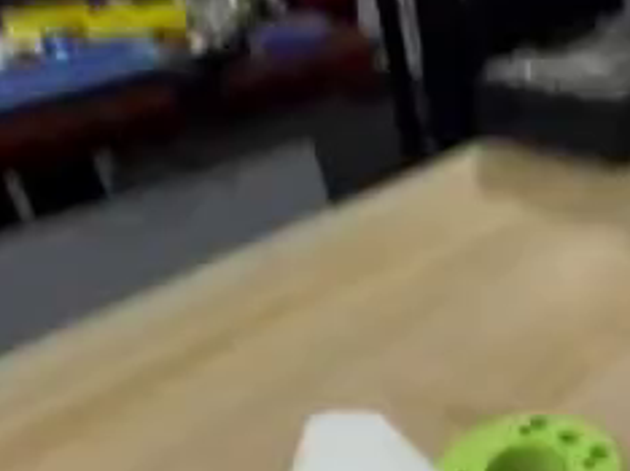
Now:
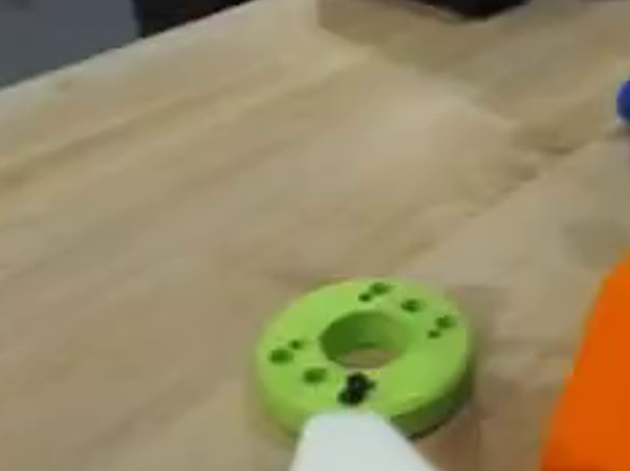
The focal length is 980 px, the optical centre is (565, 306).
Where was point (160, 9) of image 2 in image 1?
[346, 172]
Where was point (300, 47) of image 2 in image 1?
[463, 205]
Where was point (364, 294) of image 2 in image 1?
[524, 428]
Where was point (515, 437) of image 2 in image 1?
out of view
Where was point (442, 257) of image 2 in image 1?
[596, 390]
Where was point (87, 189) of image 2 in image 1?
[284, 344]
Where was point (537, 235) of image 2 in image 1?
out of view
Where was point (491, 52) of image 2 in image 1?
out of view
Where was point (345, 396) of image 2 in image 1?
out of view
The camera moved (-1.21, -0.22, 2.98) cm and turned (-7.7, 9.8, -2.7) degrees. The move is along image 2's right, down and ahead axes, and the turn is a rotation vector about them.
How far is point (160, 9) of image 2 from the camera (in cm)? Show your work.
Match in image 1: (346, 172)
Lens distortion: small
Without the rotation = (346, 172) rotated by (7.7, -9.8, 2.7) degrees = (162, 7)
Shift in x = 162 - 160 = 2 px, too small to triangulate
Depth: about 285.3 cm
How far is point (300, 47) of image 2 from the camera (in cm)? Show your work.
Match in image 1: (463, 205)
Lens distortion: small
Without the rotation = (463, 205) rotated by (7.7, -9.8, 2.7) degrees = (292, 54)
Shift in x = 292 - 300 = -8 px, too small to triangulate
Depth: about 68.0 cm
